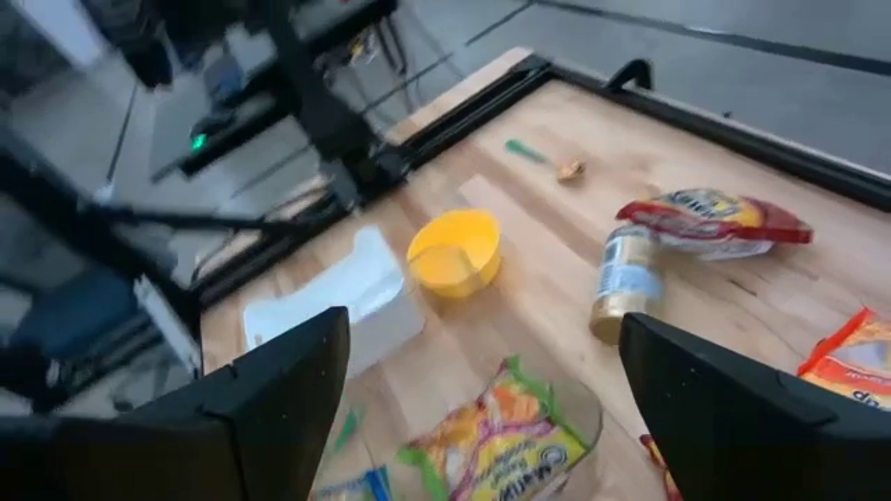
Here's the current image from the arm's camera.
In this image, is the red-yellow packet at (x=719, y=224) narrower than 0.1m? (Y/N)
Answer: Y
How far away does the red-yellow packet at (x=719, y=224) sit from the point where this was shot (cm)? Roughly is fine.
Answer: Around 40cm
